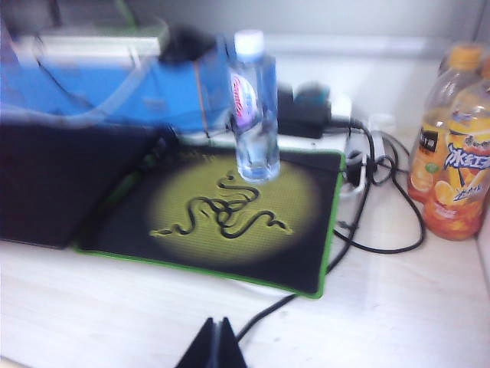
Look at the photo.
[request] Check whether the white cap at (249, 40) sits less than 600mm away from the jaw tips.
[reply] Yes
